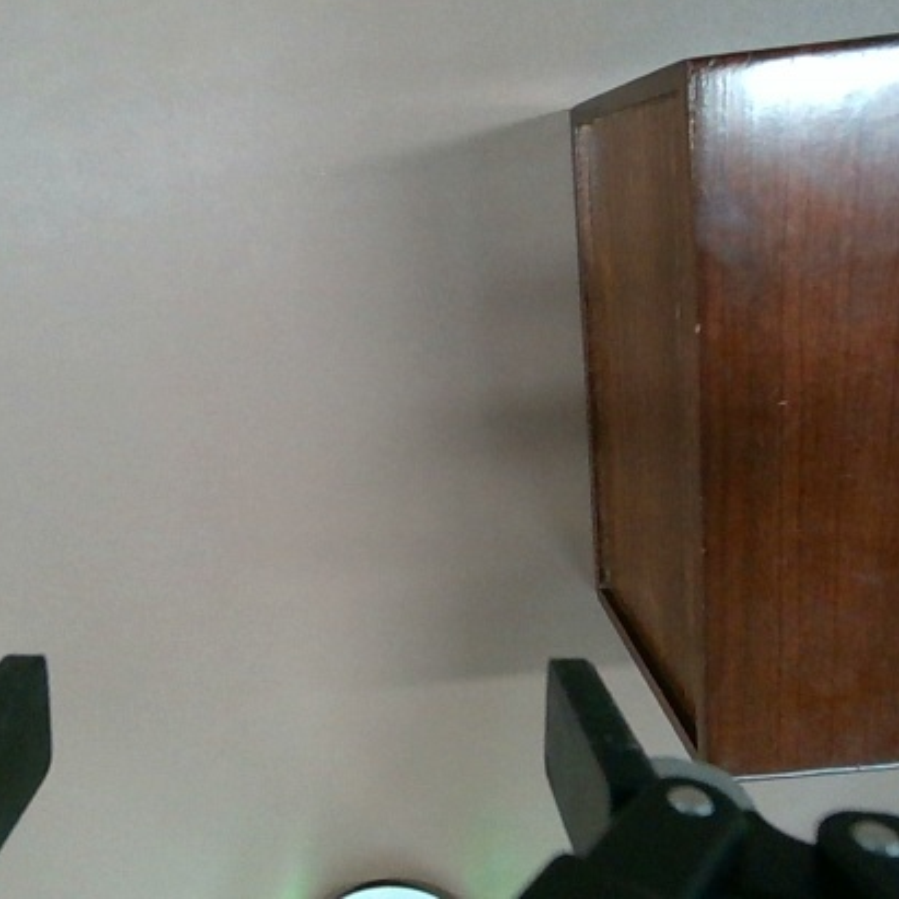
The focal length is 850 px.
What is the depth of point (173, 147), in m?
0.57
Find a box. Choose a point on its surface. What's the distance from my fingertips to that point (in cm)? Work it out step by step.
Where the fingertips would meet: pixel (297, 704), depth: about 16.4 cm
Box: pixel (825, 397), depth: about 37.5 cm
Forward = object depth - fingertip depth = 37.5 - 16.4 = 21.1 cm
Right of the fingertips: about 22.2 cm
Down from the fingertips: about -5.6 cm
Distance = sqrt(forward^2 + right^2 + down^2) = sqrt(21.1^2 + 22.2^2 + (-5.6)^2) = 31.1 cm
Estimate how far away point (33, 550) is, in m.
0.63
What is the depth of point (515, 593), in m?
0.63
